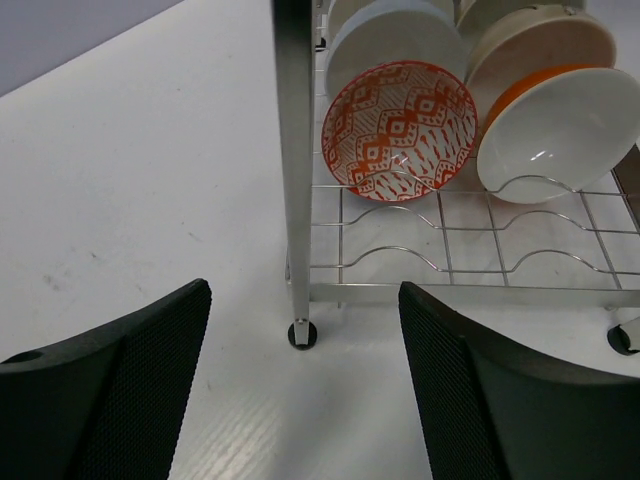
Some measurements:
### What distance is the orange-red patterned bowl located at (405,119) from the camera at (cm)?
Roughly 29.7 cm.

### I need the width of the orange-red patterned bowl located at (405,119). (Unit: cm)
Roughly 11.5 cm.

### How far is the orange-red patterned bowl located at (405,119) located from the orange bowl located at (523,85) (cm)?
Roughly 8.6 cm.

